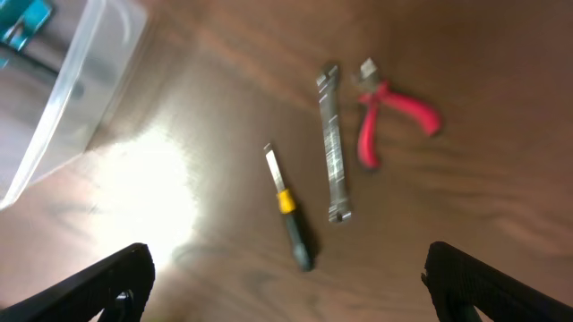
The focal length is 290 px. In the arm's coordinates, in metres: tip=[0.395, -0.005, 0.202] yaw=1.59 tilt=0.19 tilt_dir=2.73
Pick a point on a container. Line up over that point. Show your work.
Container: pixel (52, 110)
Going straight down, the gripper lands at: (268, 142)
Gap right in the picture ≈ -0.148 m
Gap up in the picture ≈ 0.040 m
Picture right, in the arm's axes = (cos(yaw), sin(yaw)) = (cos(1.59), sin(1.59)) = (-0.019, 1.000)
Picture up, in the arm's axes = (-sin(yaw), cos(yaw)) = (-1.000, -0.019)
Move = gap right × picture right + gap up × picture up = -0.148 × (-0.019, 1.000) + 0.040 × (-1.000, -0.019) = (-0.037, -0.149) m
New position = tip + move = (0.395, -0.005) + (-0.037, -0.149) = (0.358, -0.154) m
Distance to move = √((-0.037)² + (-0.149)²) = 0.154 m
Lined up to begin with (within 0.02 m)? 0.154 ≥ 0.02, so no
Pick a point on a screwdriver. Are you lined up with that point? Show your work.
Screwdriver: pixel (287, 205)
Going straight down, the gripper lands at: (268, 142)
Gap right in the picture ≈ 0.020 m
Gap up in the picture ≈ -0.066 m
Picture right, in the arm's axes = (cos(yaw), sin(yaw)) = (cos(1.59), sin(1.59)) = (-0.019, 1.000)
Picture up, in the arm's axes = (-sin(yaw), cos(yaw)) = (-1.000, -0.019)
Move = gap right × picture right + gap up × picture up = 0.020 × (-0.019, 1.000) + (-0.066) × (-1.000, -0.019) = (0.066, 0.021) m
New position = tip + move = (0.395, -0.005) + (0.066, 0.021) = (0.461, 0.016) m
Distance to move = √(0.066² + 0.021²) = 0.069 m
Lined up (within 0.02 m)? 0.069 ≥ 0.02, so no
